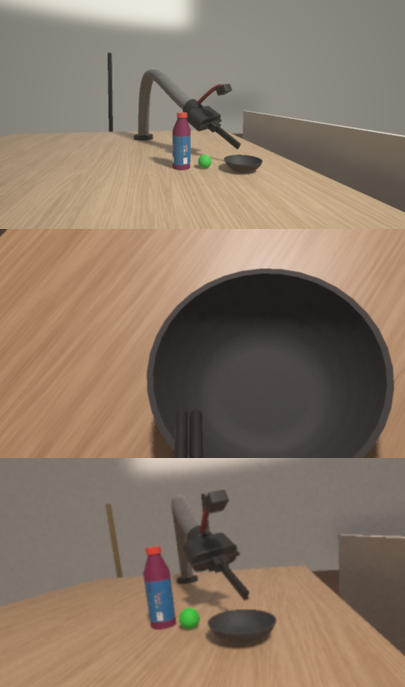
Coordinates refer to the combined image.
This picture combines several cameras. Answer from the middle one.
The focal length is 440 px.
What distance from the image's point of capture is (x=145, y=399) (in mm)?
230

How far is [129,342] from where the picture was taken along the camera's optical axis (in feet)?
0.81

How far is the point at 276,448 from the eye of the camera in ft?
0.68

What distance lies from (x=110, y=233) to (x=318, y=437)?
17.7 centimetres

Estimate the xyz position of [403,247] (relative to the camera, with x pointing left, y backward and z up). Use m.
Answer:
(-0.114, -0.257, 0.054)

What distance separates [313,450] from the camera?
0.20m

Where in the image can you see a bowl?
(272, 379)

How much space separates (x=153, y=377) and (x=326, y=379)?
3.40 inches

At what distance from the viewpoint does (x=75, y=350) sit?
247 mm

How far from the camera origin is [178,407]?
0.21 meters

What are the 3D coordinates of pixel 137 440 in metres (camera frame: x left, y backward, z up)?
(0.033, -0.221, -0.049)

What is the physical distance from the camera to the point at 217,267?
263mm

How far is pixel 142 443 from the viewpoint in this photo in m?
0.22
